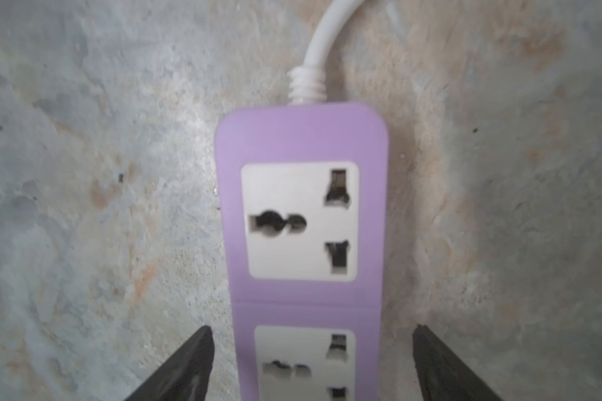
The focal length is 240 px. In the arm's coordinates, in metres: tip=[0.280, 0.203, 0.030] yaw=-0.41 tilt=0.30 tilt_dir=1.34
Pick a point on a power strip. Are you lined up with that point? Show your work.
Power strip: pixel (302, 159)
Spot straight below the gripper: (314, 337)
Gap right in the image ~ -0.003 m
Gap up in the image ~ 0.065 m
Image right, in the arm's axes = (cos(yaw), sin(yaw)) = (cos(-0.41), sin(-0.41)) = (0.917, -0.399)
Image up, in the arm's axes = (-sin(yaw), cos(yaw)) = (0.399, 0.917)
Move = gap right * image right + gap up * image up = -0.003 * (0.917, -0.399) + 0.065 * (0.399, 0.917) = (0.023, 0.061) m
Goal = tip + move = (0.280, 0.203) + (0.023, 0.061) = (0.303, 0.264) m
Distance to move = sqrt(0.023**2 + 0.061**2) = 0.065 m
Lined up (within 0.02 m)? 0.065 >= 0.02, so no
